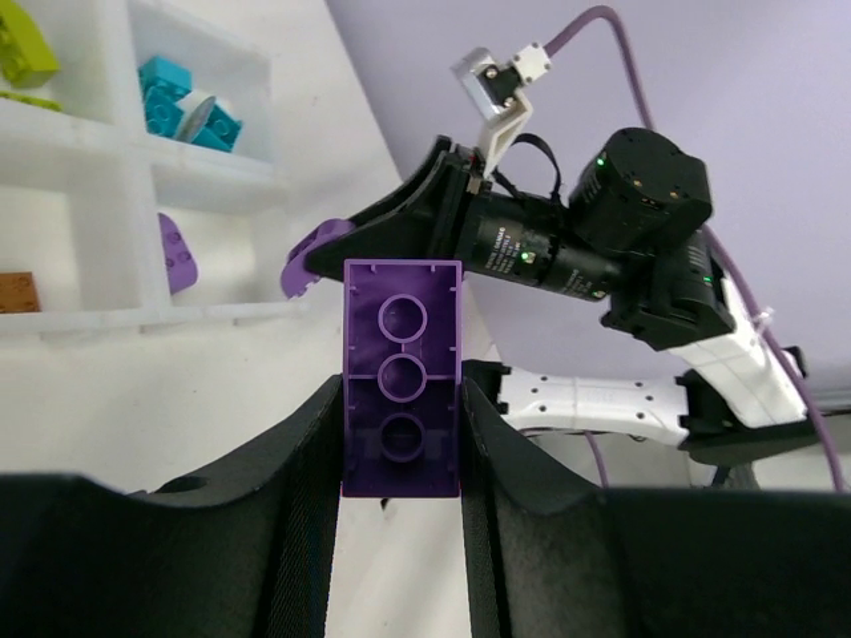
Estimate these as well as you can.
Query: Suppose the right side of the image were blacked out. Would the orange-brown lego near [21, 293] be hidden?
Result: no
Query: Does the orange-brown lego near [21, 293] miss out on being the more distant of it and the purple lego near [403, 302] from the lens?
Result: no
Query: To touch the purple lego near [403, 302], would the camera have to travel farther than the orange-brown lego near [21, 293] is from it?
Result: no
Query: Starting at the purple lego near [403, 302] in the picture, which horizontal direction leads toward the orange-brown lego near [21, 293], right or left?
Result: left
